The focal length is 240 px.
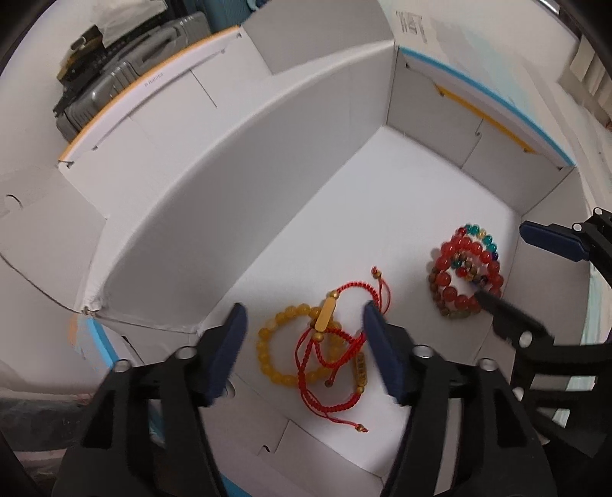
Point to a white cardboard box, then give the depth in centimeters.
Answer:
(237, 199), 14.3 centimeters

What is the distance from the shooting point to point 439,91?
17.1cm

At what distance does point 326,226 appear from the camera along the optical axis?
0.710 ft

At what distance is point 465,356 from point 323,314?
0.140 m

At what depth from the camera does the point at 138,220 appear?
9.4 centimetres

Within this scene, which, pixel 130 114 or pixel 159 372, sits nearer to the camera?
pixel 159 372

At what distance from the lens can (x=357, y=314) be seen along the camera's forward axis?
0.606 ft

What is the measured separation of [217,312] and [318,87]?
19.8 centimetres

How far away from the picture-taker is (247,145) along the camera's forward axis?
122mm

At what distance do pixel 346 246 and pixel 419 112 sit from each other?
0.181 metres

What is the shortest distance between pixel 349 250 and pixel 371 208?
0.050m

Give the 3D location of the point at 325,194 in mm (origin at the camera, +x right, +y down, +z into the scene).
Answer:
(21, -57, 229)

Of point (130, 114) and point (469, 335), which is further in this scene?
point (130, 114)

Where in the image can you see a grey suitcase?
(115, 80)

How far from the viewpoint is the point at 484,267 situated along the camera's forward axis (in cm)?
17.7

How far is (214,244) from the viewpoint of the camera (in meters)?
0.151

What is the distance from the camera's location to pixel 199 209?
12.2 cm

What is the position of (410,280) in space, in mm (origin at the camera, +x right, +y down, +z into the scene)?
(94, 25, 190)

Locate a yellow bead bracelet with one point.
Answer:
(277,354)

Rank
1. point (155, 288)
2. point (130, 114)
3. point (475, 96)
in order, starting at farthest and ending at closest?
point (130, 114), point (475, 96), point (155, 288)
